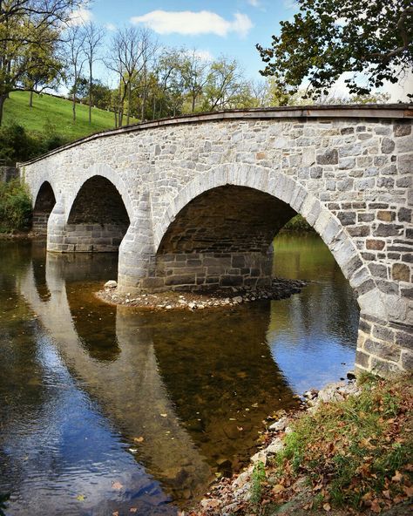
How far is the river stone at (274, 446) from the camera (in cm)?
460.0
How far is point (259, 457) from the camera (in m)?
4.580
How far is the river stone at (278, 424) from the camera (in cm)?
538.7
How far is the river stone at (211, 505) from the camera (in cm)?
389.3
